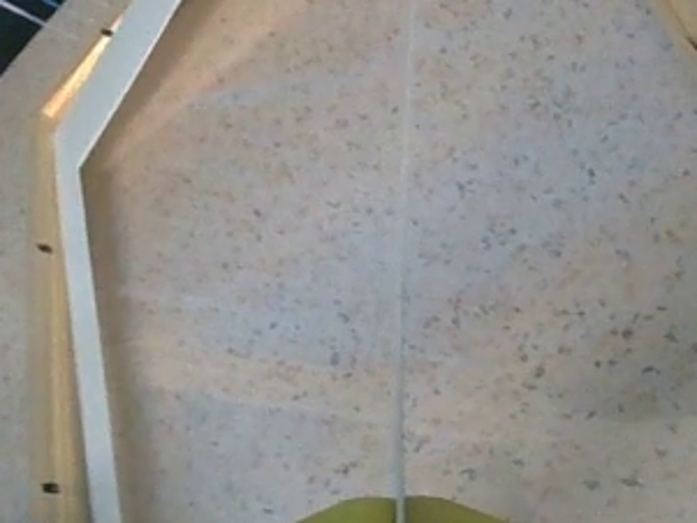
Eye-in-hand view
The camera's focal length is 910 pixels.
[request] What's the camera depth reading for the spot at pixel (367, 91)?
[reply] roughly 0.347 m
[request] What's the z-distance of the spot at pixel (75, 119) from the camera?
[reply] roughly 0.498 m
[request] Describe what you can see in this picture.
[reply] A pale speckled surface fills most of the view, with a thin light line running up the middle, a white strip and wooden border on the left, and an olive-green rounded shape at the bottom edge.
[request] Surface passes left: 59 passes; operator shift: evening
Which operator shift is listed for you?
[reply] The operator shift listed is evening.
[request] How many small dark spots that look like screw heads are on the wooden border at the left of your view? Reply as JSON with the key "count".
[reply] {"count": 3}
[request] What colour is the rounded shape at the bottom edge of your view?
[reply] Olive green
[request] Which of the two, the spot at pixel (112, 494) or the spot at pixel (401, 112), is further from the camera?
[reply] the spot at pixel (112, 494)
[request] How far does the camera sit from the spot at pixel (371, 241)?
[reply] roughly 0.324 m
